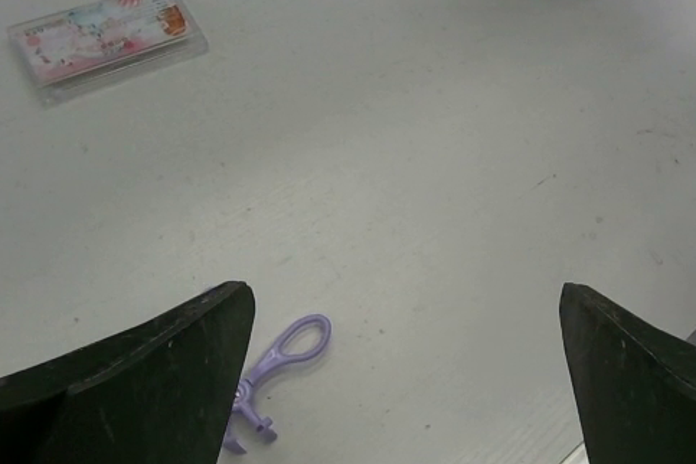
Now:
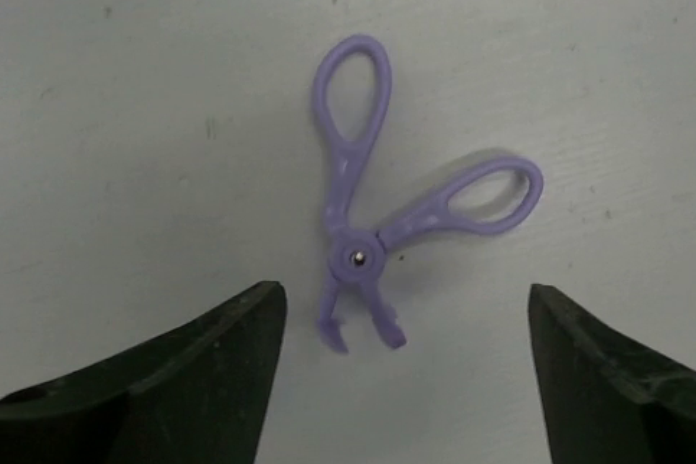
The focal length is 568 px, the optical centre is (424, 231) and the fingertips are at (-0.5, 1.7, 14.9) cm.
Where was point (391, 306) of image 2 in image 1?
[265, 418]
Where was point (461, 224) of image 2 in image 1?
[294, 358]
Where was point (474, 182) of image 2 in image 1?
[294, 333]
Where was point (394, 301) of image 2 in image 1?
[267, 416]
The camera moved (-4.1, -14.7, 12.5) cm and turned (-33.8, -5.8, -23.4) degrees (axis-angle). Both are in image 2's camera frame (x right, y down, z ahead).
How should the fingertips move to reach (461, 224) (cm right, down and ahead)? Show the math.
Same point in image 1: (294, 358)
Lens distortion: small
Corrected for the turn = (294, 358) rotated by (33.8, 5.8, 23.4) degrees = (377, -35)
Disparity in y = -35 - 224 = -259 px
Pixels from centre = -35 - 231 = -266 px
Depth = (focal length * move down - pixels from centre * move ahead) / disparity = (568 * (-14.7) - (-266) * 12.5) / (-259) = (-8349.6 - (-3325)) / (-259) = -5024.6 / (-259) = 19.4 cm
Right of the camera = (x - centre x) * depth / focal length = (461 - 424) * 19.4 / 568 = 1.3 cm
Down from the camera = (y - centre y) * depth / focal length = (224 - 231) * 19.4 / 568 = -0.2 cm
From the fingertips = (right, down, depth) - fingertips = (1.3, -0.2, 19.4) - (-0.5, 1.7, 14.9) = (1.8, -1.9, 4.5) cm
Would closing now pinch that exact spot? no
